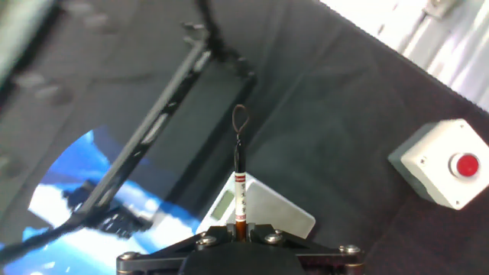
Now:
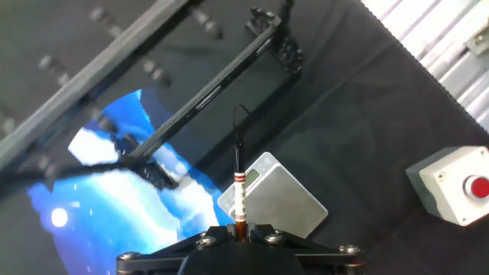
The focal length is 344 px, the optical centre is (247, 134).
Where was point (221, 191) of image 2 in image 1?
[200, 219]
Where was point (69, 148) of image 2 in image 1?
[29, 208]
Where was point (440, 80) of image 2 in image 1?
[404, 53]
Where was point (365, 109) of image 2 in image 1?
[332, 102]
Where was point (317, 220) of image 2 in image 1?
[306, 230]
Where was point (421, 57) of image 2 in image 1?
[378, 33]
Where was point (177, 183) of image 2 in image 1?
[150, 222]
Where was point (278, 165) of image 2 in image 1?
[253, 181]
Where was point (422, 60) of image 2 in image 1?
[379, 36]
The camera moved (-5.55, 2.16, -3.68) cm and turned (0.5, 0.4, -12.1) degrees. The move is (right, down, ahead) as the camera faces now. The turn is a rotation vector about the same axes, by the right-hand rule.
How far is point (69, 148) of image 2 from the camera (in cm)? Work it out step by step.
In image 1: (29, 208)
Lens distortion: small
Corrected for the turn = (29, 208) rotated by (-0.5, -0.4, 12.1) degrees = (14, 164)
Disparity in x = 14 - 69 = -55 px
Pixels from centre = 14 - 247 = -233 px
Depth = (focal length * move right - pixels from centre * move ahead) / disparity = (344 * (-5.55) - (-233) * (-3.68)) / (-55) = (-1909.2 - 857.44) / (-55) = -2766.64 / (-55) = 50.3 cm
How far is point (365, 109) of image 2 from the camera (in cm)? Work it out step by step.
In image 1: (332, 102)
Lens distortion: small
Corrected for the turn = (332, 102) rotated by (-0.5, -0.4, 12.1) degrees = (334, 123)
Disparity in x = 334 - 365 = -31 px
Pixels from centre = 334 - 247 = 87 px
Depth = (focal length * move right - pixels from centre * move ahead) / disparity = (344 * (-5.55) - 87 * (-3.68)) / (-31) = (-1909.2 - (-320.16)) / (-31) = -1589.04 / (-31) = 51.3 cm
